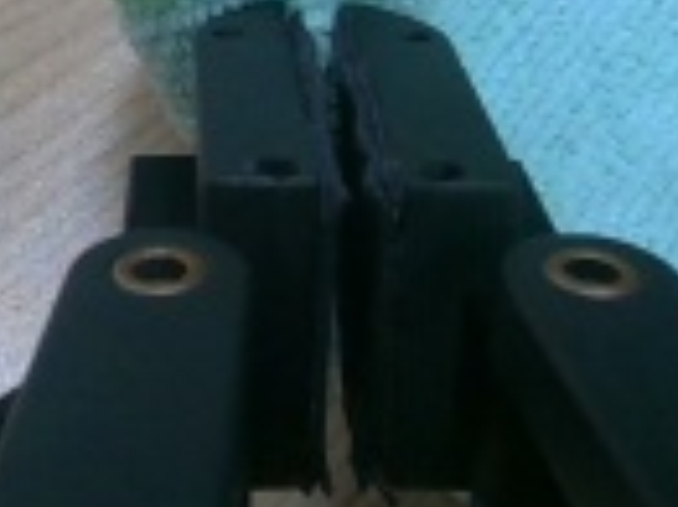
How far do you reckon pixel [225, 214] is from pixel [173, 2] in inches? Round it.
1 in
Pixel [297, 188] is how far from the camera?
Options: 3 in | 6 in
3 in
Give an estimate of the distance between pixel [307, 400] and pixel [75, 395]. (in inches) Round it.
1 in
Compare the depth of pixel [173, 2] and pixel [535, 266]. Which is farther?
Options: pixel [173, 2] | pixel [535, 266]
pixel [173, 2]
